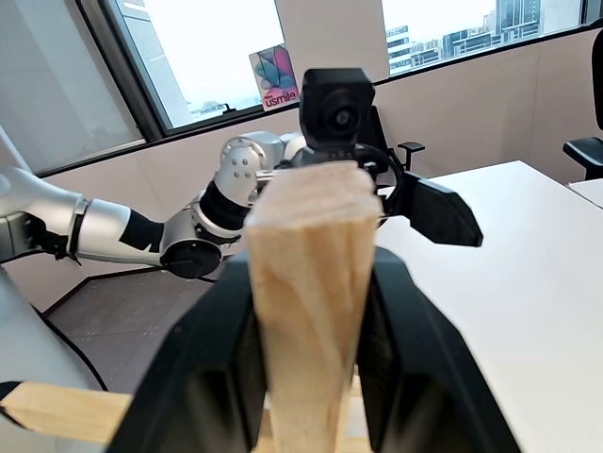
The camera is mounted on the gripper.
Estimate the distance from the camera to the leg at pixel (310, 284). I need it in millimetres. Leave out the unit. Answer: 61
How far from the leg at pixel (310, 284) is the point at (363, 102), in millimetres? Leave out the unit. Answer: 141
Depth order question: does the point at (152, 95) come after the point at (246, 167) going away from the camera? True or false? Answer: True
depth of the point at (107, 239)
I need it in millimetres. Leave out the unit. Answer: 318
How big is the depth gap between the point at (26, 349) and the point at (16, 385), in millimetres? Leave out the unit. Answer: 109
